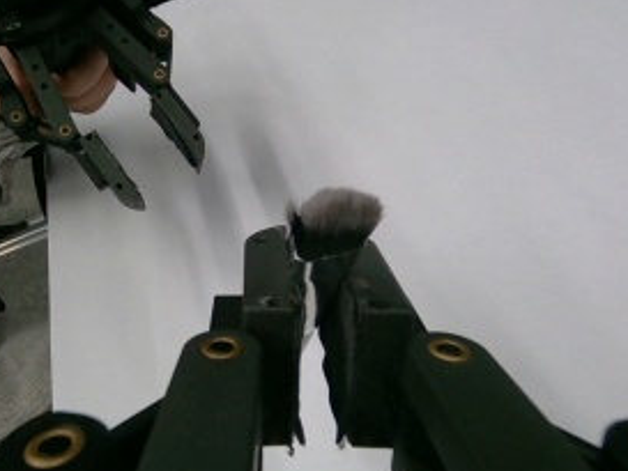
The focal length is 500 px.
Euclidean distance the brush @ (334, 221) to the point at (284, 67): 33 centimeters
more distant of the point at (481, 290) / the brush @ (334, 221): the point at (481, 290)
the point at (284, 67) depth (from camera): 39 centimeters
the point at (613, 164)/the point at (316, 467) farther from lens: the point at (613, 164)
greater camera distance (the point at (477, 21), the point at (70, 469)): the point at (477, 21)
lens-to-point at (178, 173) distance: 34 centimeters
